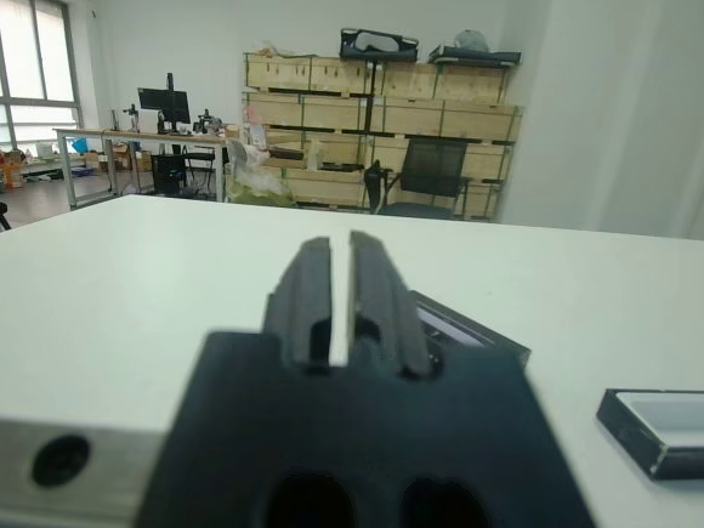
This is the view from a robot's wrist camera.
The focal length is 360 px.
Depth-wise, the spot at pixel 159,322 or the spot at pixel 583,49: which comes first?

the spot at pixel 159,322

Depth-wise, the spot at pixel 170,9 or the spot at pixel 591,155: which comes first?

the spot at pixel 591,155

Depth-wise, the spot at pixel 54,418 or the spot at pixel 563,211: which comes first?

the spot at pixel 54,418

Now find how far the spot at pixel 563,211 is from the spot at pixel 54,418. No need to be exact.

3.0 metres

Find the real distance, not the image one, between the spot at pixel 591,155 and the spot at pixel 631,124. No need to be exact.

0.3 metres

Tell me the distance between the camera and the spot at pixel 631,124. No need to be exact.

2.4 metres

